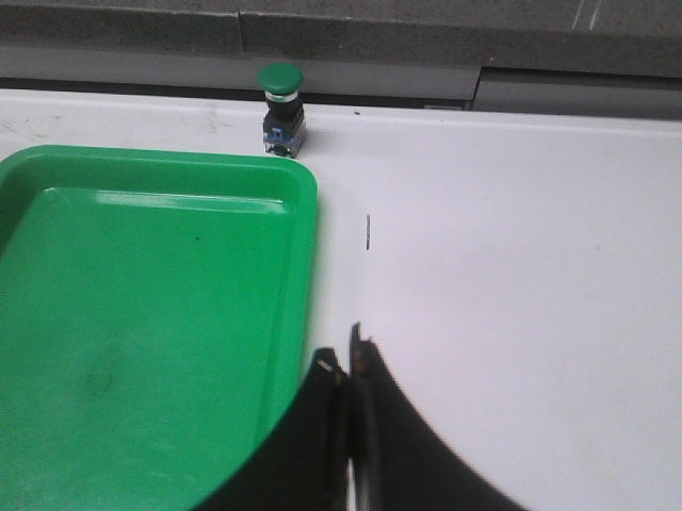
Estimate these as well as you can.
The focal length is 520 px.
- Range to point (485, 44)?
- 19 in
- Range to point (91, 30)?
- 19 in
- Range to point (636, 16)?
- 19 in
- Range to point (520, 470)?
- 13 in
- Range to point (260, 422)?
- 13 in
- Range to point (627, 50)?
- 18 in
